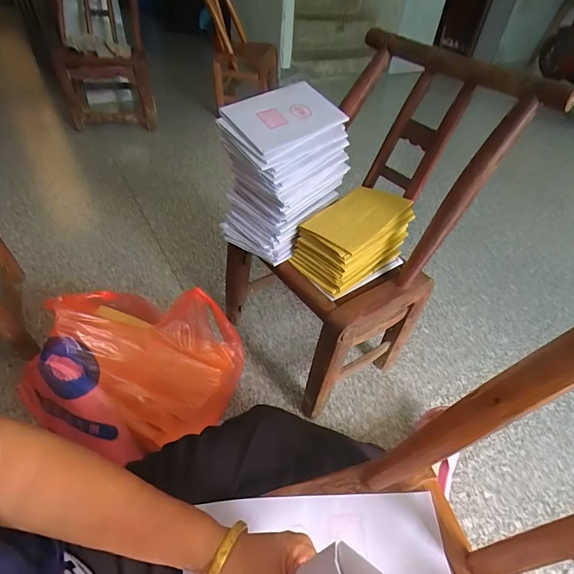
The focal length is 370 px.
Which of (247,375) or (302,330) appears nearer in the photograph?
(247,375)

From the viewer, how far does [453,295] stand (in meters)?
1.16

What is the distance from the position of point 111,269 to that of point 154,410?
614 millimetres

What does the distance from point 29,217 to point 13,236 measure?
0.12 metres

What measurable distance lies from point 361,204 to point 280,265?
212mm

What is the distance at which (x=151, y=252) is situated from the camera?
119.1 cm

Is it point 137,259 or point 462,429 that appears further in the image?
point 137,259

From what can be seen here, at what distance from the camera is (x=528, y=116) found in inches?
22.72

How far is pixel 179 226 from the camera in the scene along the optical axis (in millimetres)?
1312

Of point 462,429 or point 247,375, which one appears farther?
point 247,375

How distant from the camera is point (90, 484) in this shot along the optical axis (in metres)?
0.30

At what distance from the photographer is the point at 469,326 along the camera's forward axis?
1048mm

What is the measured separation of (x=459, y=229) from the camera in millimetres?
1502

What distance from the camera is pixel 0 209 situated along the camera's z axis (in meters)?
1.32

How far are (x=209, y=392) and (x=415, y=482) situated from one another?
424 mm

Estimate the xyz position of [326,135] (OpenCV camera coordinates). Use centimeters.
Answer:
(7.0, -26.7, 65.2)

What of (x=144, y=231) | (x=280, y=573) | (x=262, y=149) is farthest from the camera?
(x=144, y=231)

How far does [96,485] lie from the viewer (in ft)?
1.00

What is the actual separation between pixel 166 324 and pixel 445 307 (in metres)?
0.81

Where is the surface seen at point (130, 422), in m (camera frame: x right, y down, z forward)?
(-0.283, 0.244, 0.665)

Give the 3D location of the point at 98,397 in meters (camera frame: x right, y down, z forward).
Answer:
(-0.334, 0.196, 0.656)

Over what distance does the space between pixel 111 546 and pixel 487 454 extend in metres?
0.80

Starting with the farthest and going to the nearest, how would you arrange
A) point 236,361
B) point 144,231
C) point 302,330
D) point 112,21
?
point 112,21 → point 144,231 → point 302,330 → point 236,361
